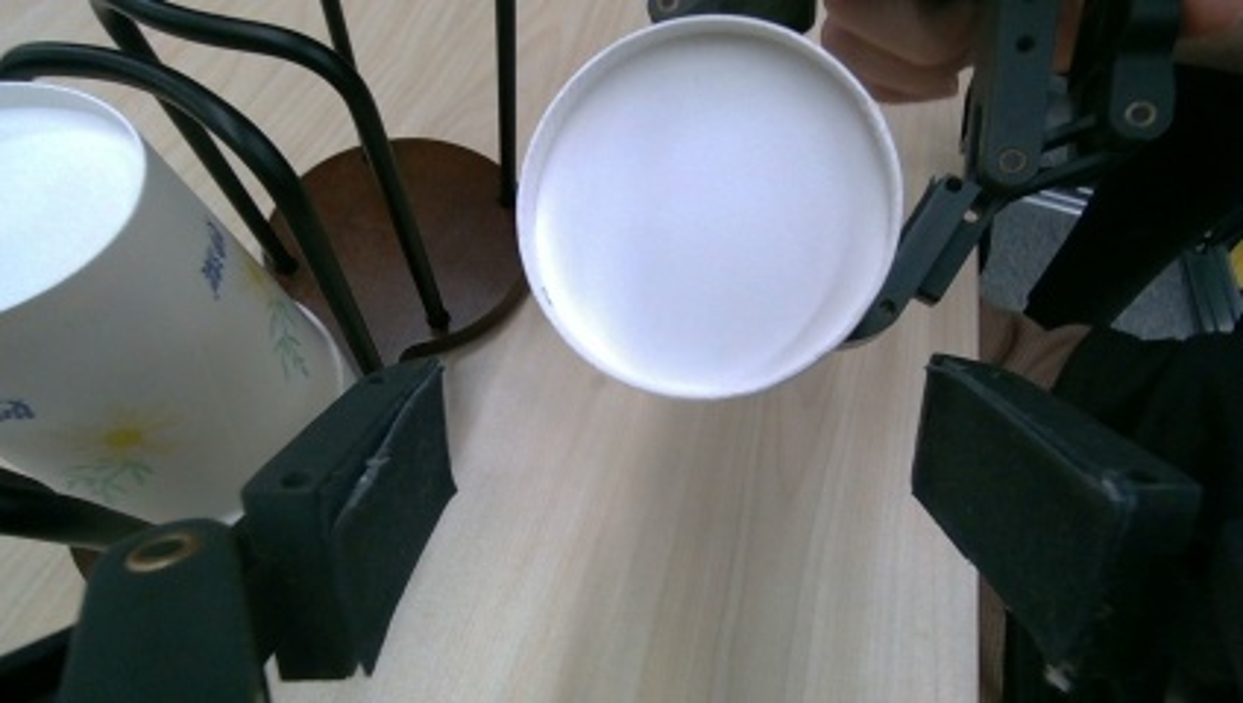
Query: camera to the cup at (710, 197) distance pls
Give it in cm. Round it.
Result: 9
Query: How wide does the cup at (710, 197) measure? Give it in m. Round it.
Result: 0.05
